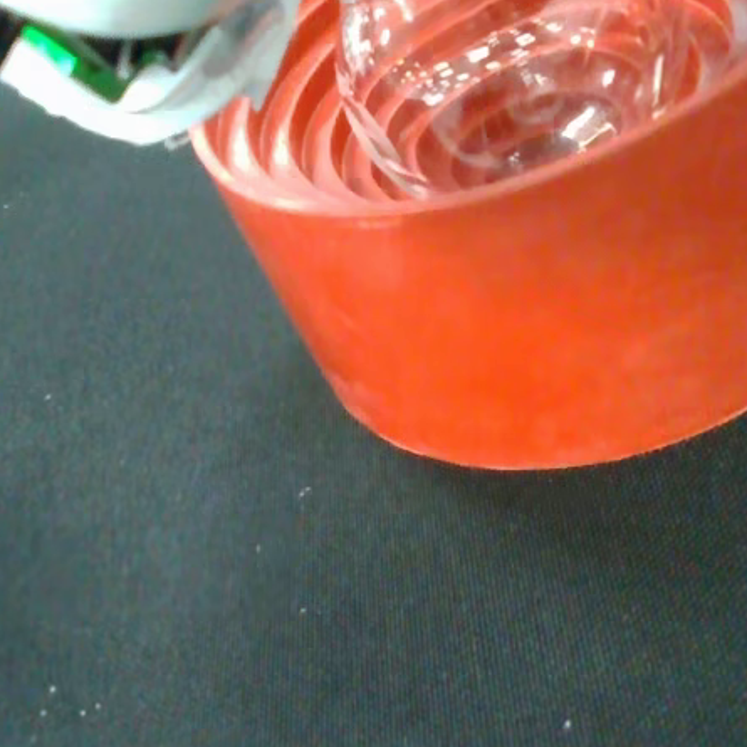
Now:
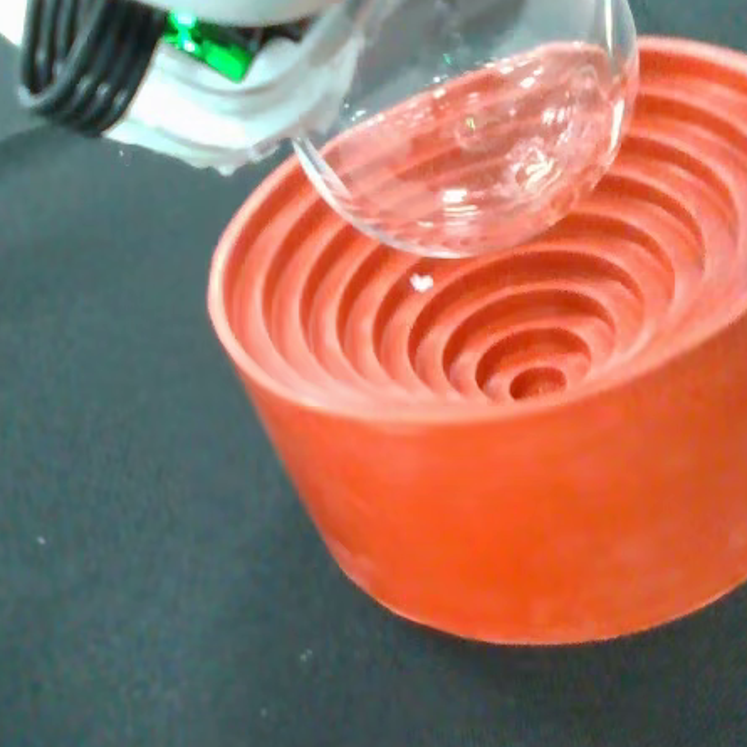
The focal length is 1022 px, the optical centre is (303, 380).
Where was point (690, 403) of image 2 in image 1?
[701, 175]
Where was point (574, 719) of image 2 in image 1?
[580, 541]
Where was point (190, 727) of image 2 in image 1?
[186, 566]
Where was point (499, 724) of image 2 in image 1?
[500, 549]
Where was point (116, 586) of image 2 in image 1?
[119, 436]
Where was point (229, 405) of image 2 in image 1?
[237, 256]
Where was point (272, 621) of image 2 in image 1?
[272, 462]
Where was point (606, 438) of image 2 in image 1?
[605, 219]
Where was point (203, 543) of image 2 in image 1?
[206, 390]
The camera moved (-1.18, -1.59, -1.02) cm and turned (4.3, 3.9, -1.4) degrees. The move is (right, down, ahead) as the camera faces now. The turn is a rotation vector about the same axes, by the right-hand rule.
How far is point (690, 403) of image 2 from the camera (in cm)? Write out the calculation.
Same point in image 1: (701, 175)
Lens distortion: small
Without the rotation = (701, 175) rotated by (-4.3, -3.9, 1.4) degrees = (623, 266)
Disparity in y = 266 - 403 = -137 px
Pixels from centre = 266 - 380 = -114 px
Depth = (focal length * move down - pixels from centre * move ahead) / disparity = (1022 * (-1.59) - (-114) * (-1.02)) / (-137) = (-1624.98 - 116.28) / (-137) = -1741.26 / (-137) = 12.7 cm
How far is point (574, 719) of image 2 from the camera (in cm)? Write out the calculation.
Same point in image 1: (580, 541)
Lens distortion: small
Without the rotation = (580, 541) rotated by (-4.3, -3.9, 1.4) degrees = (505, 623)
Disparity in y = 623 - 719 = -96 px
Pixels from centre = 623 - 380 = 243 px
Depth = (focal length * move down - pixels from centre * move ahead) / disparity = (1022 * (-1.59) - 243 * (-1.02)) / (-96) = (-1624.98 - (-247.86)) / (-96) = -1377.12 / (-96) = 14.3 cm
